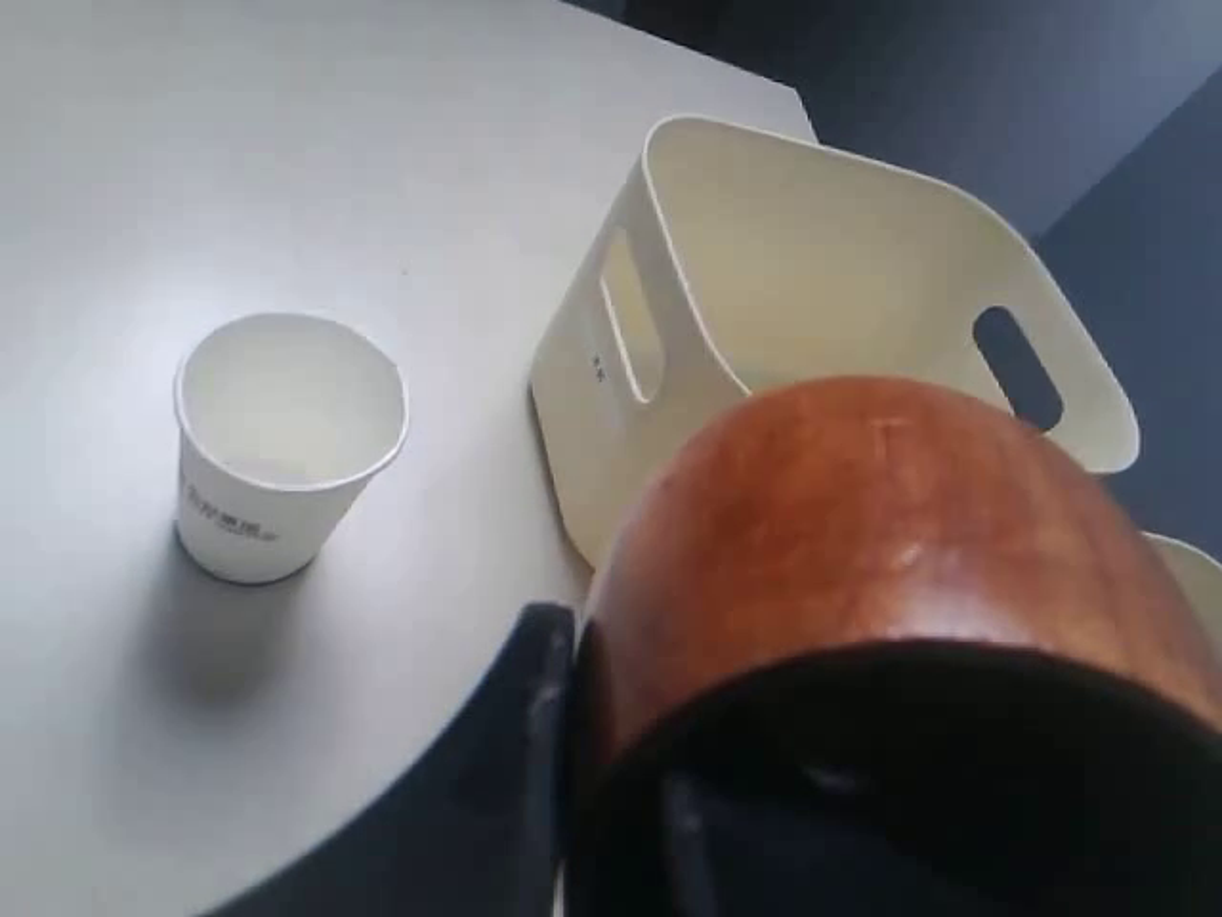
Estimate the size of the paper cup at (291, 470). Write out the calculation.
Real size ≈ 9.5 cm
Edges: (291, 314), (291, 572)
Size in the image = 572 − 314 = 258 px
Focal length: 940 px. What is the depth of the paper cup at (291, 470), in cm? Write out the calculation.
Distance = focal length × real size ÷ size in the image = 940 × 9.5 ÷ 258 = 34.6 cm
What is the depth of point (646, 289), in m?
0.361
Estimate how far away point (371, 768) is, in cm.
33.3
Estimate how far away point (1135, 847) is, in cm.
11.0
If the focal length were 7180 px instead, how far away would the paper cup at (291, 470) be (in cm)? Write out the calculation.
Distance = focal length × real size ÷ size in the image = 7180 × 9.5 ÷ 258 = 264.4 cm
